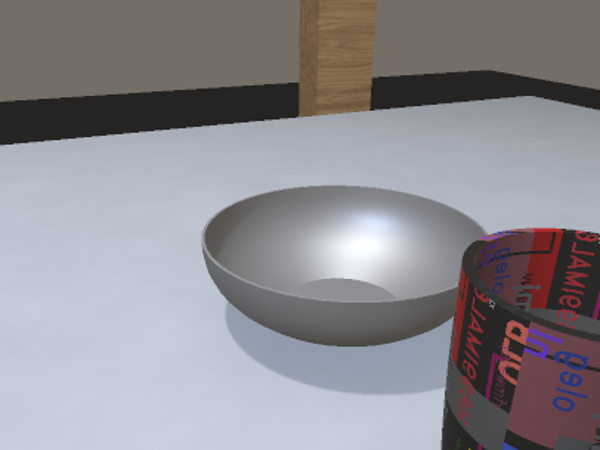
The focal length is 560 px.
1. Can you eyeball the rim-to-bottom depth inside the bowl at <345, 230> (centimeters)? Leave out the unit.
5.2
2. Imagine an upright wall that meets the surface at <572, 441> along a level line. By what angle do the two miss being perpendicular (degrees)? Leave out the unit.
88
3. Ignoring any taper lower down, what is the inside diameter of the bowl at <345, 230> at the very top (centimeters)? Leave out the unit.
16.4
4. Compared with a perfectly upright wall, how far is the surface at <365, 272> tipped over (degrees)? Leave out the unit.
63
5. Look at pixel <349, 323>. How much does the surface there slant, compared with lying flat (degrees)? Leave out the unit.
76
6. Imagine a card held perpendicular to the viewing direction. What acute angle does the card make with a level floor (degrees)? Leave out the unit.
68
